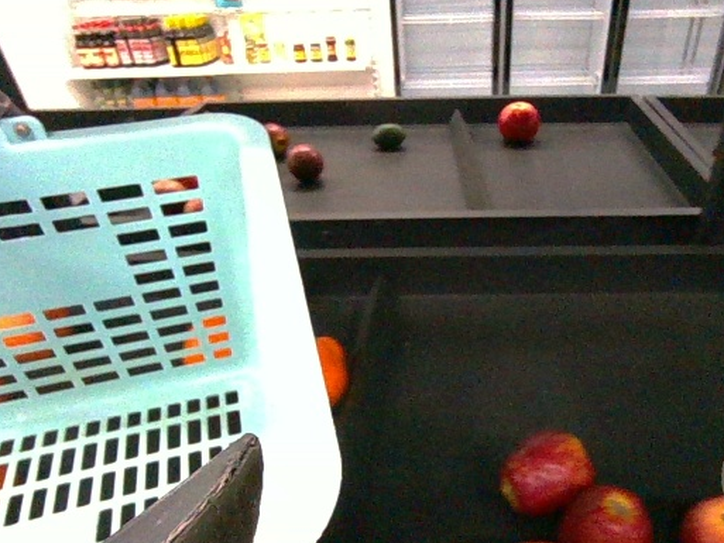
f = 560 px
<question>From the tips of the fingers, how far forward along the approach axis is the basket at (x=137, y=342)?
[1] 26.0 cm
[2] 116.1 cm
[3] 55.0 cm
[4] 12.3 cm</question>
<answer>1</answer>
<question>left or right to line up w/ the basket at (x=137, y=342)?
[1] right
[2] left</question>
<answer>2</answer>
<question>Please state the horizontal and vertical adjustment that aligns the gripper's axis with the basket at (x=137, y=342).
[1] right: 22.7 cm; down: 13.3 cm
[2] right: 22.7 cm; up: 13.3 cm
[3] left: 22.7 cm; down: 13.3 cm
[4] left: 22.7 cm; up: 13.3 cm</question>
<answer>3</answer>
